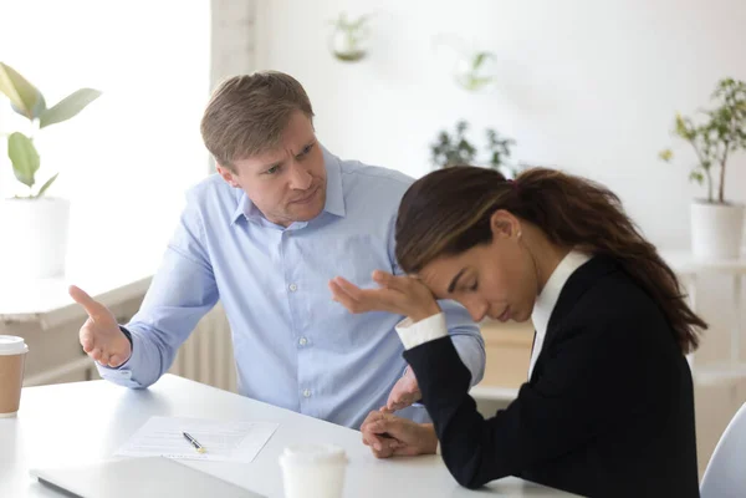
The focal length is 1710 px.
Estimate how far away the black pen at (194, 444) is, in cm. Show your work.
Opposite edges: (183, 432), (204, 453)
Actual span across the line of sight: about 4.1 cm
Apparent span = sqrt((204 - 183)^2 + (453 - 432)^2) = 30 px
Depth = focal length * actual span / apparent span = 1710 * 4.1 / 30 = 233.7 cm
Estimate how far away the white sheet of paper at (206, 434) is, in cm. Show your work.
Opposite edges: (130, 436), (266, 442)
Actual span across the line of sight: about 18.7 cm
Apparent span = sqrt((266 - 130)^2 + (442 - 436)^2) = 136 px
Depth = focal length * actual span / apparent span = 1710 * 18.7 / 136 = 235.1 cm
